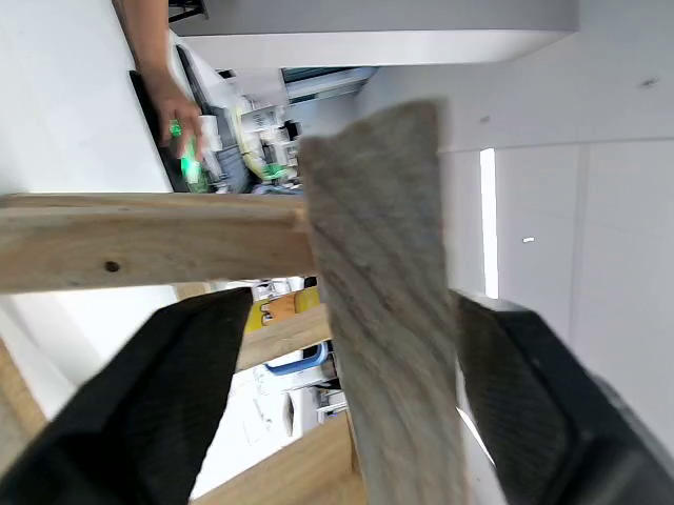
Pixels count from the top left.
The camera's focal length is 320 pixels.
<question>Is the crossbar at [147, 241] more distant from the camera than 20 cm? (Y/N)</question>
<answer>N</answer>
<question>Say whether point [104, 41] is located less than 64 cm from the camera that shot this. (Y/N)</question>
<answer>Y</answer>
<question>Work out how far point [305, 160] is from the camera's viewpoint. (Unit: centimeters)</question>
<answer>7.6 cm</answer>
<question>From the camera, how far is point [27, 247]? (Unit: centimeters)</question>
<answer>9.6 cm</answer>
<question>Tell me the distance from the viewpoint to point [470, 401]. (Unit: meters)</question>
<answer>0.086 m</answer>
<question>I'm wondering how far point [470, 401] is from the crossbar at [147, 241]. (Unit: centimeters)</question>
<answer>10.6 cm</answer>
